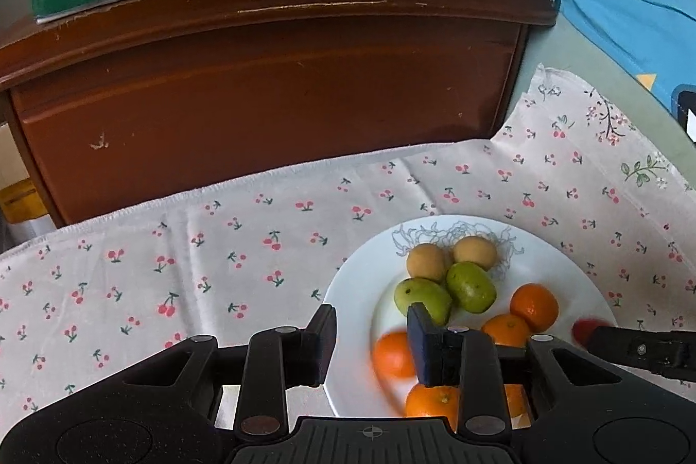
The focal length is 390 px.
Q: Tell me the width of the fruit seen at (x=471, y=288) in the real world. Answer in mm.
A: 25 mm
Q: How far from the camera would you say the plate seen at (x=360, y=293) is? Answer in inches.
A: 9.3 in
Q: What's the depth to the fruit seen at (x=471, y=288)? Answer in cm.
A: 22.7 cm
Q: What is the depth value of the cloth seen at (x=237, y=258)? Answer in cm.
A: 25.4 cm
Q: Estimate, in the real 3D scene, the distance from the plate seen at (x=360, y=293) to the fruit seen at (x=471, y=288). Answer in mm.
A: 69 mm
